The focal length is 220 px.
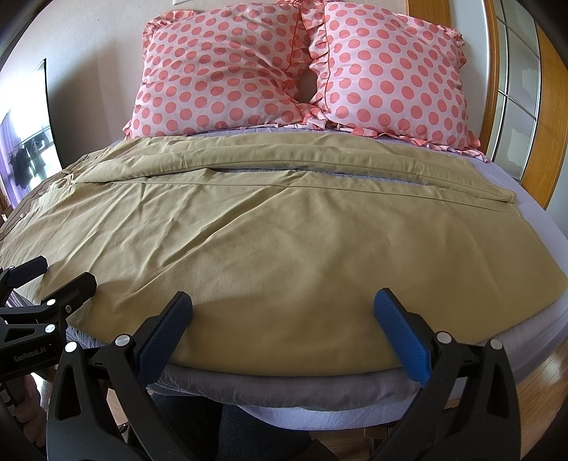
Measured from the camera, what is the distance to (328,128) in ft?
1.35

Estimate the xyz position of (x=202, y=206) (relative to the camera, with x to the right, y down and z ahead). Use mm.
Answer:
(-75, -23, 193)

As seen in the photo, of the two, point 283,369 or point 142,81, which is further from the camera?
point 142,81

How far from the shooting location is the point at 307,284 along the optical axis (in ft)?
0.41

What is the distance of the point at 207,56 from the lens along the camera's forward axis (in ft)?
1.21

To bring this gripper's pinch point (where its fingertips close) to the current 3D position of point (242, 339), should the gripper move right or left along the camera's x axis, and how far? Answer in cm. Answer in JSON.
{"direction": "left", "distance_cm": 2.1}

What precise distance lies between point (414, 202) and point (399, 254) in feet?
0.28

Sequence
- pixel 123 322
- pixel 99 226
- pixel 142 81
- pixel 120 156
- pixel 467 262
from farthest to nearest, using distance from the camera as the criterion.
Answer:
pixel 142 81
pixel 120 156
pixel 99 226
pixel 467 262
pixel 123 322

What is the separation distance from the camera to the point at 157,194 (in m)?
0.21

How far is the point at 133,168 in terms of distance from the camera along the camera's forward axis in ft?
0.78

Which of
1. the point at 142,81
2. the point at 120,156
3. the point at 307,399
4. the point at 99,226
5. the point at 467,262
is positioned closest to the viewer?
the point at 307,399

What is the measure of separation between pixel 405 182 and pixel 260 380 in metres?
0.25

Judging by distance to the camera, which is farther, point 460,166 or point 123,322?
point 460,166

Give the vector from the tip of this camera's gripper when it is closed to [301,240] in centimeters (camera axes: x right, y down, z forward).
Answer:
(1.1, -3.0, 2.5)

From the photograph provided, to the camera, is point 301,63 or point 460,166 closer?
point 460,166

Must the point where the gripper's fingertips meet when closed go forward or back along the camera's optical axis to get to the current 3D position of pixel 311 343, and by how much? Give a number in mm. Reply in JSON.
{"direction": "back", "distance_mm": 33}

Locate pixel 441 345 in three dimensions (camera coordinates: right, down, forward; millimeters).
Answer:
(58, 42, 57)

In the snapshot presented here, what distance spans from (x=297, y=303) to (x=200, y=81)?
49.4 cm

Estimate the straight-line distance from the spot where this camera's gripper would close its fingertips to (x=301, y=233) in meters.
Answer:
0.05

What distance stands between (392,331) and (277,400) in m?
0.06

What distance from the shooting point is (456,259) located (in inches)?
5.23

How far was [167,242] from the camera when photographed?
0.15m

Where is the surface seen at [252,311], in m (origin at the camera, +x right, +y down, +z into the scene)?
(-0.016, 0.043, 0.112)

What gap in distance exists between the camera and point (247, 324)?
105 millimetres

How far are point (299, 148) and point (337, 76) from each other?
29.9 cm

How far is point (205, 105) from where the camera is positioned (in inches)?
15.26

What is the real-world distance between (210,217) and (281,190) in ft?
0.23
